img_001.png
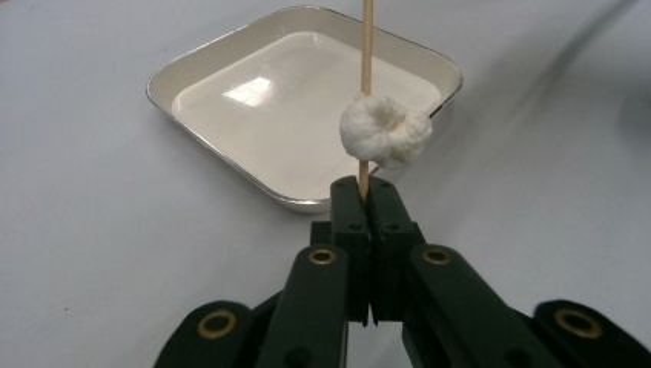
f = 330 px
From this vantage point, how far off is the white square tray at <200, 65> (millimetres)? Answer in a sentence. In camera coordinates, the white square tray at <200, 65> has a depth of 219mm.
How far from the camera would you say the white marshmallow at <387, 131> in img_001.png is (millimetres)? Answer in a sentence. The z-distance from the camera to the white marshmallow at <387, 131> in img_001.png is 85mm.
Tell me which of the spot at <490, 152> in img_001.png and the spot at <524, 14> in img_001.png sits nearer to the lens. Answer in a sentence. Of the spot at <490, 152> in img_001.png and the spot at <524, 14> in img_001.png, the shallower in depth is the spot at <490, 152> in img_001.png.
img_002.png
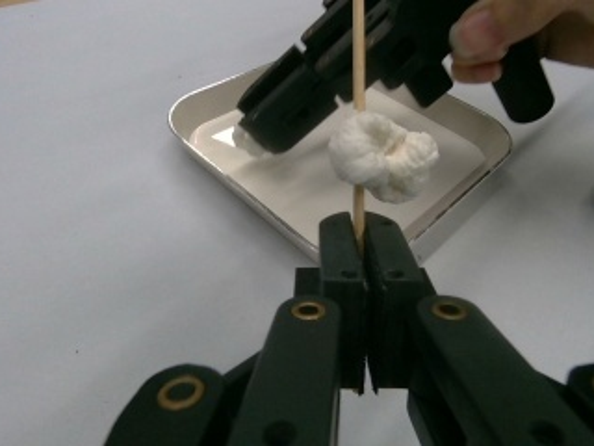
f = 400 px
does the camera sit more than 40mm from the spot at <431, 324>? yes
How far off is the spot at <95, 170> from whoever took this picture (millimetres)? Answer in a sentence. Seen from the camera, the spot at <95, 170> lies at a depth of 211mm.
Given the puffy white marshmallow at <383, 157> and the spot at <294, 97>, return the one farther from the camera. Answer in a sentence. Of the puffy white marshmallow at <383, 157> and the spot at <294, 97>, the camera is farther from the spot at <294, 97>.
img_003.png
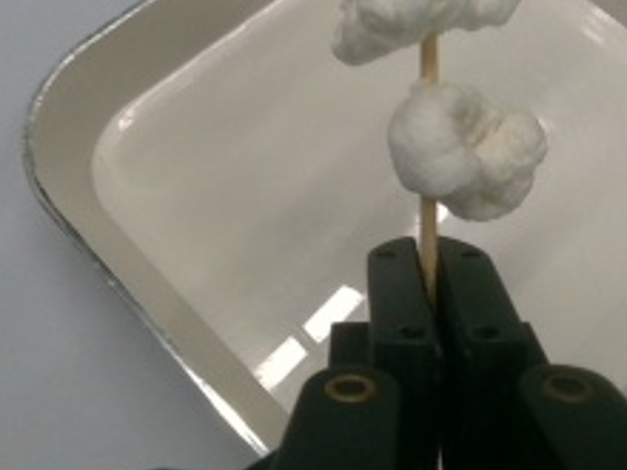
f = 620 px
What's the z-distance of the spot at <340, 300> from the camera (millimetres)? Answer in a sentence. The camera's distance to the spot at <340, 300> comes out to 138mm.
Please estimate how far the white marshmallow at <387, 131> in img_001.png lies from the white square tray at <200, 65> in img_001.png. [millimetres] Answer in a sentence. The 3D distance between the white marshmallow at <387, 131> in img_001.png and the white square tray at <200, 65> in img_001.png comes to 179mm.
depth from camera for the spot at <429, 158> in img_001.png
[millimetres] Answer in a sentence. Seen from the camera, the spot at <429, 158> in img_001.png lies at a depth of 184mm.
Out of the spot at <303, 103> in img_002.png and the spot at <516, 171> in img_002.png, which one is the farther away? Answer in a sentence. For the spot at <303, 103> in img_002.png versus the spot at <516, 171> in img_002.png, the deeper object is the spot at <516, 171> in img_002.png.
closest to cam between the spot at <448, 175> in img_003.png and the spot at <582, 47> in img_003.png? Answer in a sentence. Depth-wise, of the spot at <448, 175> in img_003.png and the spot at <582, 47> in img_003.png, the nearer is the spot at <448, 175> in img_003.png.
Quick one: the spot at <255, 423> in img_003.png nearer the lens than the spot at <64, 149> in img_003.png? yes
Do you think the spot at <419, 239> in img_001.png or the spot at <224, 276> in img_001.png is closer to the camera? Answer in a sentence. Comparing how far the spot at <419, 239> in img_001.png and the spot at <224, 276> in img_001.png are from the camera, the nearer is the spot at <419, 239> in img_001.png.
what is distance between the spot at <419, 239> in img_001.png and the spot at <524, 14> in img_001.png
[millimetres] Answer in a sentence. As the crow flies, the spot at <419, 239> in img_001.png to the spot at <524, 14> in img_001.png is 311mm.
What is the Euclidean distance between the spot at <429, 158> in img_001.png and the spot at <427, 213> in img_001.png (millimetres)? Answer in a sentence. The 3D distance between the spot at <429, 158> in img_001.png and the spot at <427, 213> in img_001.png comes to 37mm.
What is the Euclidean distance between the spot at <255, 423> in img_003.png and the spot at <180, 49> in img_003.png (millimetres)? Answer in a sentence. The direct distance between the spot at <255, 423> in img_003.png and the spot at <180, 49> in img_003.png works out to 94mm.
